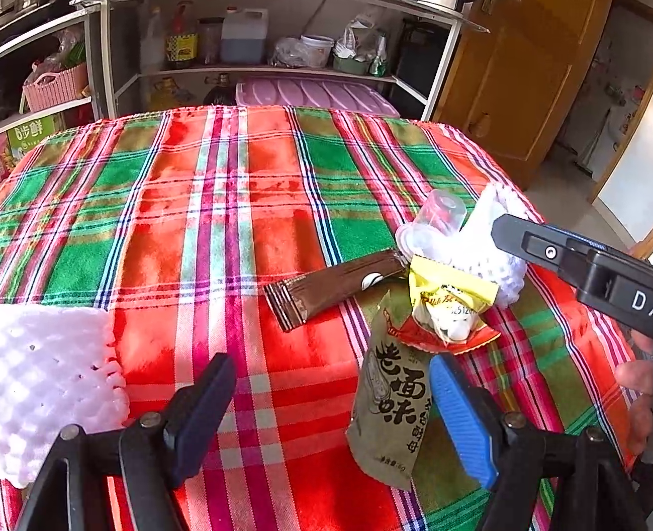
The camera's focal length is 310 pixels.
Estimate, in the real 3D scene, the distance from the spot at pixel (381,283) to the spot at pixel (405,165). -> ~6.3 in
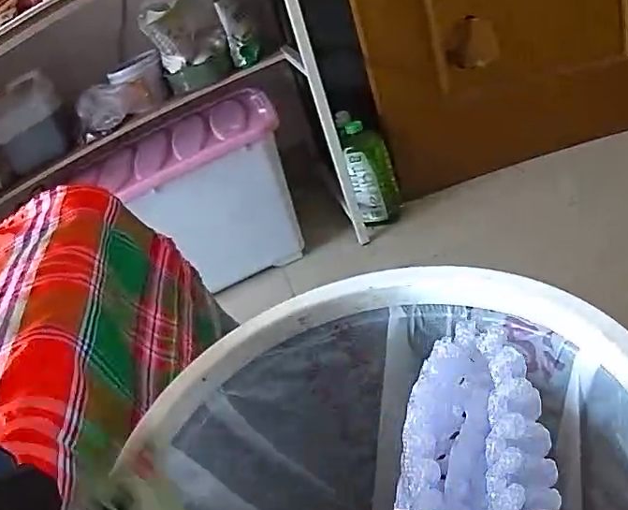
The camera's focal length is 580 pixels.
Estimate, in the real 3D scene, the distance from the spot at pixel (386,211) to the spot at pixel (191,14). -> ~24.1 in
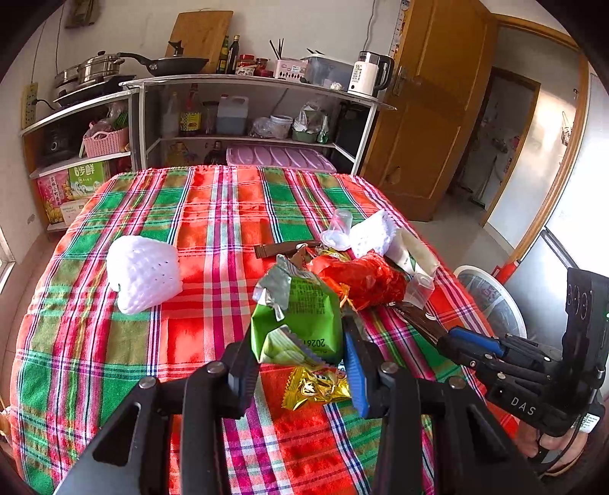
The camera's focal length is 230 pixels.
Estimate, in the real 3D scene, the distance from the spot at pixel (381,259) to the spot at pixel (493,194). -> ~151.9 in
